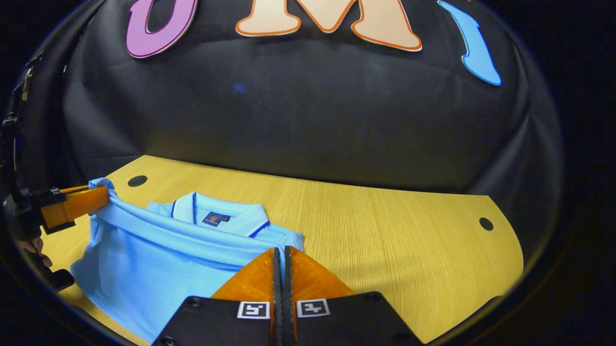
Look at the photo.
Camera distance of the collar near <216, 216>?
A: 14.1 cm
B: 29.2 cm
B: 29.2 cm
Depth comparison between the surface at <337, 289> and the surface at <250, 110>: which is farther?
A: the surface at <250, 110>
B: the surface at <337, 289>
A: the surface at <250, 110>
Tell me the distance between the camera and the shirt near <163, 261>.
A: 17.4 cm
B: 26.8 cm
A: 17.4 cm
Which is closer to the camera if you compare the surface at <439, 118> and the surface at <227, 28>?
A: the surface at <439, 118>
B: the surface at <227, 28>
B: the surface at <227, 28>
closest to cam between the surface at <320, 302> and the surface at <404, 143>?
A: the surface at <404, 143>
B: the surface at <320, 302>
B: the surface at <320, 302>
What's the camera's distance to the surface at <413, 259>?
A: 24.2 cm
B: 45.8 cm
A: 24.2 cm
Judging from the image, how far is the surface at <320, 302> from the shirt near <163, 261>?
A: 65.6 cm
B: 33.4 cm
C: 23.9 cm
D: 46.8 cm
C: 23.9 cm
